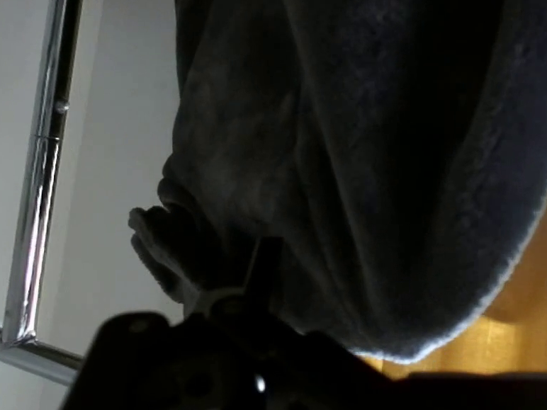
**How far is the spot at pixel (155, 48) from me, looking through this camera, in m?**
1.87 metres

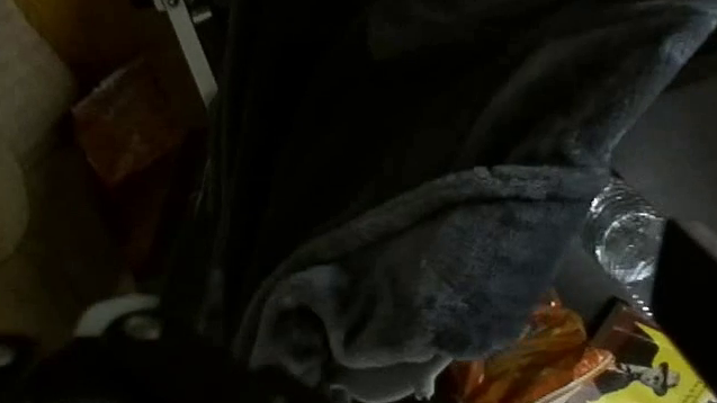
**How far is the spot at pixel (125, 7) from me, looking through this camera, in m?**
1.05 metres

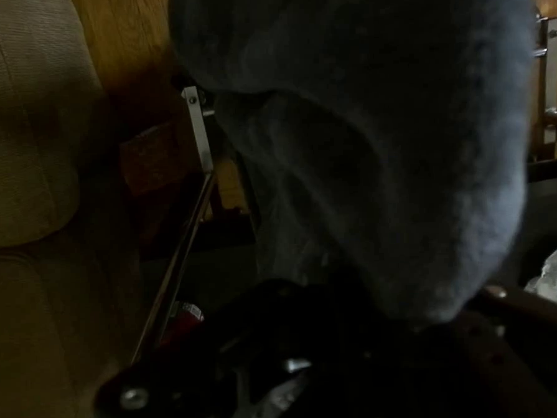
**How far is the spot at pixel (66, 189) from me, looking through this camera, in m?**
0.67 metres

